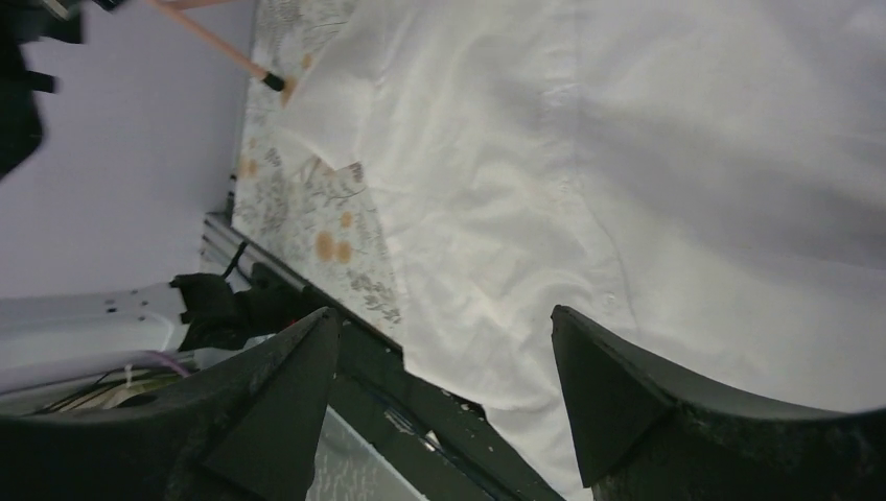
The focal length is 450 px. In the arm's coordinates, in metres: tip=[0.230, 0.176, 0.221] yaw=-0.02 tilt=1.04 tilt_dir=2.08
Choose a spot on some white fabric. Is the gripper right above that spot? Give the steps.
White fabric: pixel (620, 150)
Spot straight below the gripper: (643, 273)
Error right in the image ≈ -0.017 m
Error up in the image ≈ 0.084 m
Image right, in the arm's axes = (cos(yaw), sin(yaw)) = (cos(-0.02), sin(-0.02)) = (1.000, -0.020)
Image up, in the arm's axes = (-sin(yaw), cos(yaw)) = (0.020, 1.000)
Move = error right * image right + error up * image up = -0.017 * (1.000, -0.020) + 0.084 * (0.020, 1.000) = (-0.015, 0.084) m
New position = tip + move = (0.230, 0.176) + (-0.015, 0.084) = (0.215, 0.260) m
Distance to move = sqrt((-0.015)^2 + 0.084^2) = 0.085 m
Lined up (within 0.02 m)? 0.085 >= 0.02, so no
